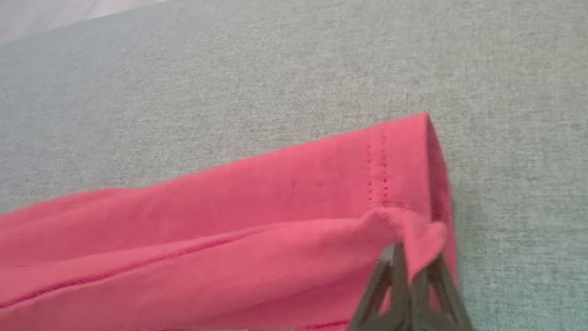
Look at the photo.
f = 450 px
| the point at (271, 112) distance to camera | 8.2 in |
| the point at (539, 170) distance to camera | 5.3 in |
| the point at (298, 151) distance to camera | 5.7 in |
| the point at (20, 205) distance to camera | 9.6 in |
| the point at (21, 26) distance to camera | 61.3 in |
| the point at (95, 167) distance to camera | 9.3 in |
